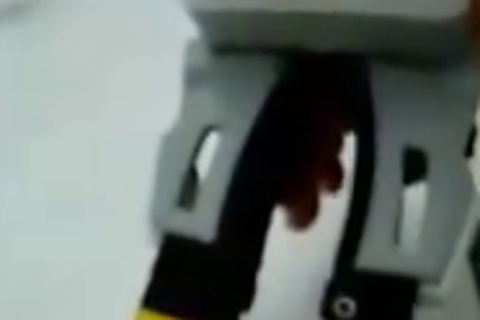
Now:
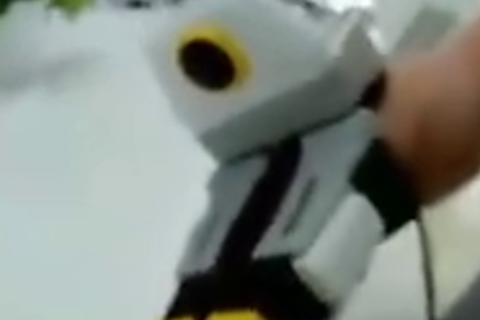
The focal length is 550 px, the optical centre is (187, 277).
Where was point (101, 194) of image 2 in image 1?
[68, 115]
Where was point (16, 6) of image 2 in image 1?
out of view
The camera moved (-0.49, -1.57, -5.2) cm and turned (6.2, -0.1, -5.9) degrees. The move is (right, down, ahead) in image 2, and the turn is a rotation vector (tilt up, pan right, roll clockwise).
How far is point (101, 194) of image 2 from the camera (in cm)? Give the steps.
Match in image 1: (68, 115)
Lens distortion: too large to triangulate
Estimated depth ≈ 43.5 cm
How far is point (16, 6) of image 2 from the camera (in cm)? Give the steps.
Match in image 1: out of view, so can't triangulate
Estimated depth ≈ 71.4 cm
